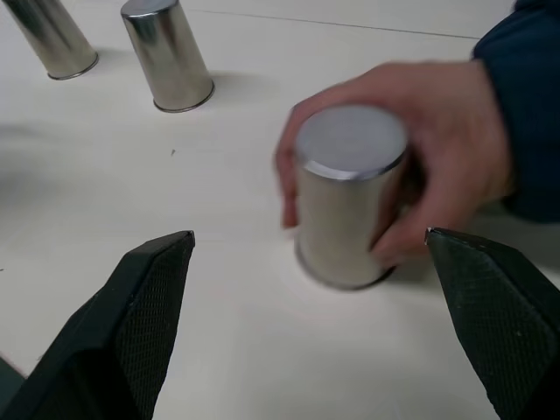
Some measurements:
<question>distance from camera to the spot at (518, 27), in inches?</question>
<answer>Close to 5.3 inches.</answer>
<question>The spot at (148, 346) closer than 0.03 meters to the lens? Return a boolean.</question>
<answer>False</answer>
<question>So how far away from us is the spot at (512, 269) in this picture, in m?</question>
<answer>The spot at (512, 269) sits about 0.070 meters away.</answer>
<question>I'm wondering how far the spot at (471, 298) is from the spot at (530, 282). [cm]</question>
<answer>Estimated: 1.5 centimeters.</answer>
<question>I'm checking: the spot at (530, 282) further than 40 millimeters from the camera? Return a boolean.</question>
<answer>True</answer>
